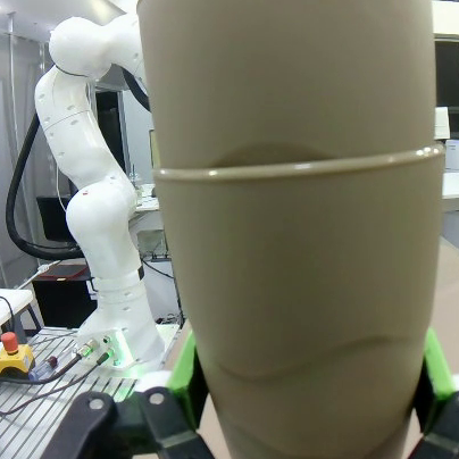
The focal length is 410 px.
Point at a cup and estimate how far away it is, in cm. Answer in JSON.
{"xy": [307, 260], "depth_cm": 8.5}
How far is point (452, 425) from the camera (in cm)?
9.1
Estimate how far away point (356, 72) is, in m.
0.076
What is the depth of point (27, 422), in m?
0.592
